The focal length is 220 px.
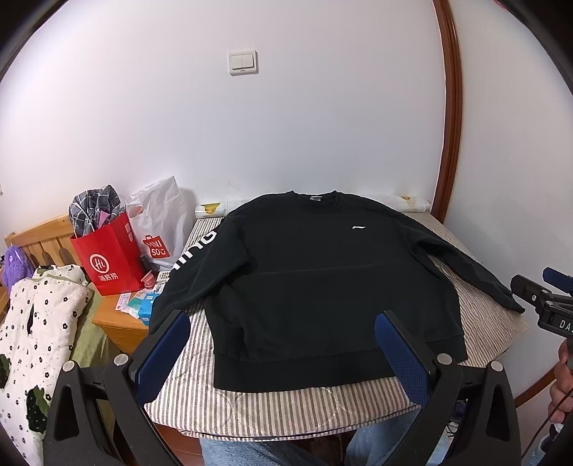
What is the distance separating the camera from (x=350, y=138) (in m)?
0.65

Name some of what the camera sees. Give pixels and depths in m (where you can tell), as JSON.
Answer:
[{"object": "striped table cover", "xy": [294, 398], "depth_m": 0.262}, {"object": "white plastic bag", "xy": [161, 226], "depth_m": 0.638}, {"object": "black sweatshirt", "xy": [315, 280], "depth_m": 0.450}, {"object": "wooden bedside stand", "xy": [118, 323], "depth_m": 0.553}, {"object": "red paper bag", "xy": [107, 258], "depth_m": 0.563}, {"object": "flowered quilt", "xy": [36, 341]}]

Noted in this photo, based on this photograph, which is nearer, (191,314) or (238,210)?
(191,314)

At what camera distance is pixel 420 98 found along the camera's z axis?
559 mm

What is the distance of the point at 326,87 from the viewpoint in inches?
21.96

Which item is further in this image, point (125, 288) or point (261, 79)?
point (125, 288)

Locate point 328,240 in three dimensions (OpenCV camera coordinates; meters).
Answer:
(0.120, -0.019, 0.583)

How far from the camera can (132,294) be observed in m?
0.65

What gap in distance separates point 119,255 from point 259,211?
1.625 feet

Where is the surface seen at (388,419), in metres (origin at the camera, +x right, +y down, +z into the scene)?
(0.157, 0.256, 0.224)

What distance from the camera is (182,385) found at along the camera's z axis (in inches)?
10.66

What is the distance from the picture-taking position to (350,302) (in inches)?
15.74

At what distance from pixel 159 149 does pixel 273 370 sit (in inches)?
29.15

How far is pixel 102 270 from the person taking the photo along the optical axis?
0.58m

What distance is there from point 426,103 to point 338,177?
48.6 cm

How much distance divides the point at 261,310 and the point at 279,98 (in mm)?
609

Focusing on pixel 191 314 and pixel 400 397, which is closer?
pixel 400 397

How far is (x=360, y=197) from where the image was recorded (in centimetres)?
71.4
